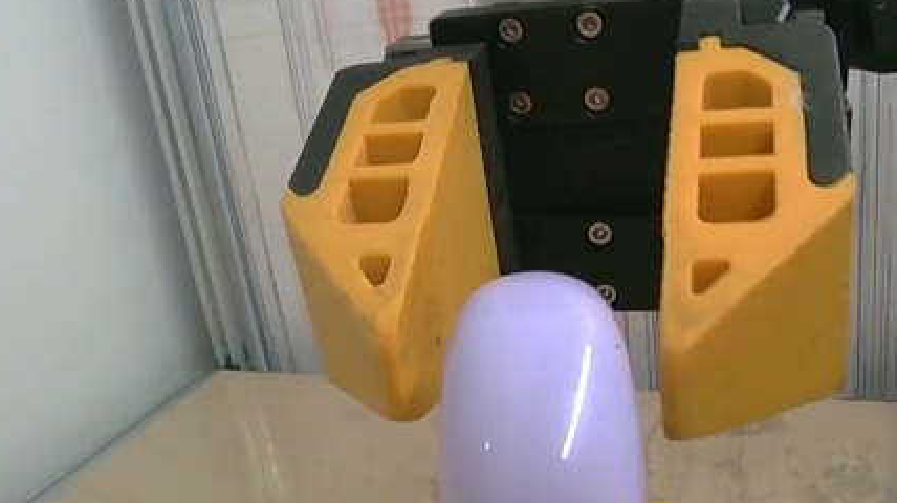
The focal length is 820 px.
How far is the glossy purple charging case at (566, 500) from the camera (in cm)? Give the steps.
Actual span ≈ 1.9 cm
Edge pixels: (439, 500), (646, 500)
Apparent span = 646 - 439 = 207 px
Distance = focal length * actual span / apparent span = 820 * 1.9 / 207 = 7.5 cm
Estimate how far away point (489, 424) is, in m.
0.07
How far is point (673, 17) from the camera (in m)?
0.15
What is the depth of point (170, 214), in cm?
91.9
